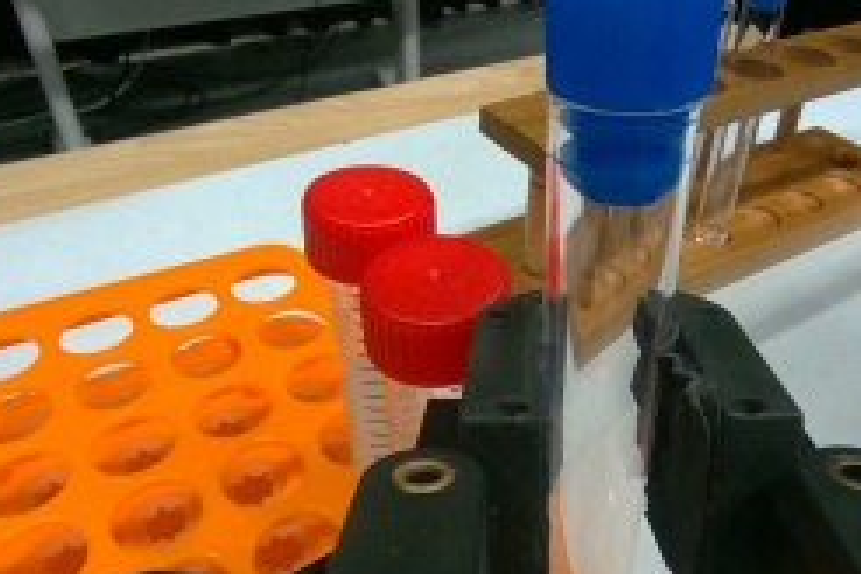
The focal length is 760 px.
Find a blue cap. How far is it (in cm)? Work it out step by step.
Location: (631, 5)
Opposite edges: (547, 35), (719, 35)
Size in the image = 719 − 547 = 172 px
True size ≈ 1.3 cm
Depth = focal length × true size / size in the image = 760 × 1.3 / 172 = 5.7 cm
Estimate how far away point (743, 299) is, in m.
0.31
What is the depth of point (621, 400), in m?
0.08
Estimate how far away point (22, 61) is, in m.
1.82
